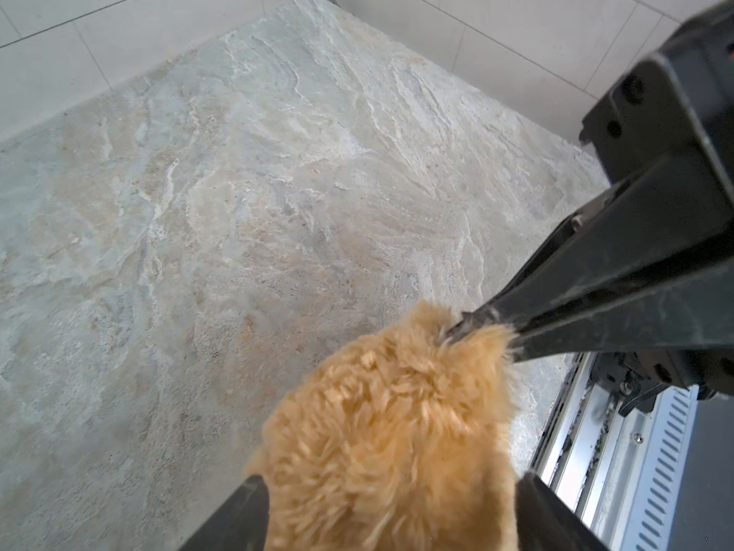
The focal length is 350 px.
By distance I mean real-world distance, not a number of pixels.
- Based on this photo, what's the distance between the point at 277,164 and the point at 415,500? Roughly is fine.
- 47 cm.
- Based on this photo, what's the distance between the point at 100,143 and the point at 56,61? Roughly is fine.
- 12 cm.
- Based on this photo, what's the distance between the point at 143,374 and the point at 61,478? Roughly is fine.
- 9 cm.
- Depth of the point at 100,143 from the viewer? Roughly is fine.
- 49 cm.
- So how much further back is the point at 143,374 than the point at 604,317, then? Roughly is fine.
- 27 cm.
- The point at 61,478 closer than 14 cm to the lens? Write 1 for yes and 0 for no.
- 0
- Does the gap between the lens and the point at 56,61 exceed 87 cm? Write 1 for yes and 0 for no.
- 0
